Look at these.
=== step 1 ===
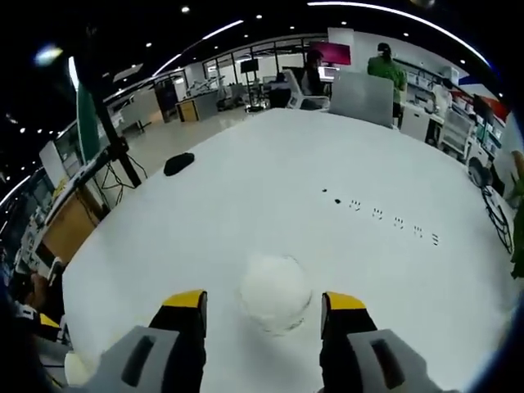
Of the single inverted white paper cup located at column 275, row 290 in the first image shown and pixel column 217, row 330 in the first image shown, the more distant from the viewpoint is pixel column 217, row 330 in the first image shown.
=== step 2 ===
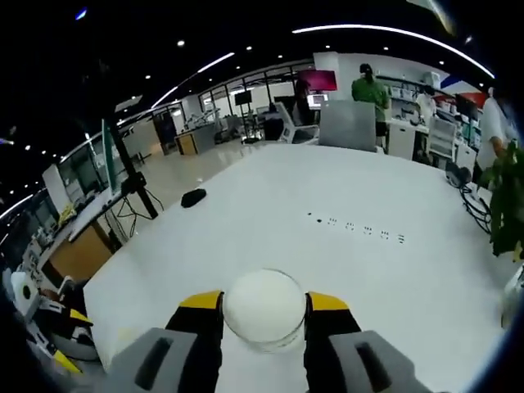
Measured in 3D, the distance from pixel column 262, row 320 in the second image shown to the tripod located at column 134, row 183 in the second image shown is 27.6 inches.
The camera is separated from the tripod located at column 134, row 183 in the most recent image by 21.0 inches.
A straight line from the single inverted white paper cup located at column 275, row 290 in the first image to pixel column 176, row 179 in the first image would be 15.9 inches long.
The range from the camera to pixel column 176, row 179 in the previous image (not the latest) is 16.0 inches.
